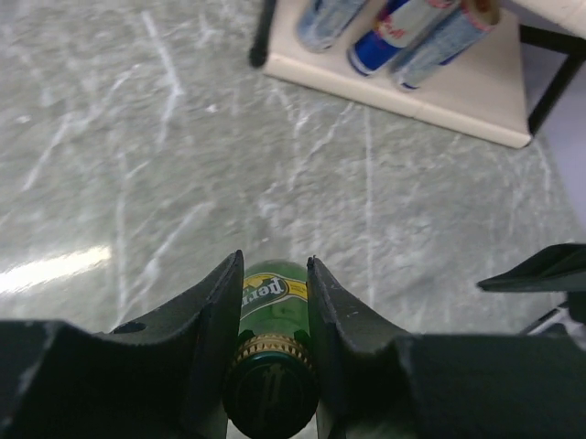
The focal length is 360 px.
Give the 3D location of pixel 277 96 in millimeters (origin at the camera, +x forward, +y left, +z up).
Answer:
(439, 17, 154)

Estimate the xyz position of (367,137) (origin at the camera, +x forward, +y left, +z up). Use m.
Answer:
(0.485, -0.103, 0.114)

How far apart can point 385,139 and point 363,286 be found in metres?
0.206

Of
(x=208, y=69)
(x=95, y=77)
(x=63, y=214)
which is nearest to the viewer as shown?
(x=63, y=214)

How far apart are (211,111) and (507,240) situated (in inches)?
19.21

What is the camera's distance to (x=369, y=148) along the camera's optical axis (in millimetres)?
483

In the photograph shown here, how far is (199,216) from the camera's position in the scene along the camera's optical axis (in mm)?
376

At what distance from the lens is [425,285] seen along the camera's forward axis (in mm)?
481

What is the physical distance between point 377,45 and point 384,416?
0.448m

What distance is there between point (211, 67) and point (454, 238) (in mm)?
401

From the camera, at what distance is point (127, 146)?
1.178 feet

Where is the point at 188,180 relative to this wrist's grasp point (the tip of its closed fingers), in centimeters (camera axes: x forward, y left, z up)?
(22.9, 10.3, 6.1)

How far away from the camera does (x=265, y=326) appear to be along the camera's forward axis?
12.8 cm

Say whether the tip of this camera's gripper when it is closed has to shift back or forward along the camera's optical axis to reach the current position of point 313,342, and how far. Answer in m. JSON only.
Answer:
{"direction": "back", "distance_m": 0.044}

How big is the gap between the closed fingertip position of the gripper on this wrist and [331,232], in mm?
293

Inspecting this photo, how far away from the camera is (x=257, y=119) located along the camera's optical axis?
0.423m

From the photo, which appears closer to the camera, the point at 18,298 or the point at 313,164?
the point at 18,298

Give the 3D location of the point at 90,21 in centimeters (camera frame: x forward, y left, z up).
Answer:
(36.5, 20.8, 20.7)

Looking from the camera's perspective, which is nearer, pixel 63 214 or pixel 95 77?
pixel 63 214

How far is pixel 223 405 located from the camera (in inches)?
3.66

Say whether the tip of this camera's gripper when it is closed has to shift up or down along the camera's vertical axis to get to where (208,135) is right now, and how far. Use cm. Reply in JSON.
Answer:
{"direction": "up", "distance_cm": 11.3}

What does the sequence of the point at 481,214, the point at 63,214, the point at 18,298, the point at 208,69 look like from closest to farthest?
the point at 18,298
the point at 63,214
the point at 208,69
the point at 481,214

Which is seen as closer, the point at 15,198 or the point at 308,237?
the point at 15,198

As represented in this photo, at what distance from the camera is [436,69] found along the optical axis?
44.3 centimetres

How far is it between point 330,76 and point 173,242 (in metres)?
0.276

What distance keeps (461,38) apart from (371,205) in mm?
213

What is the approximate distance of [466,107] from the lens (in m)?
0.539
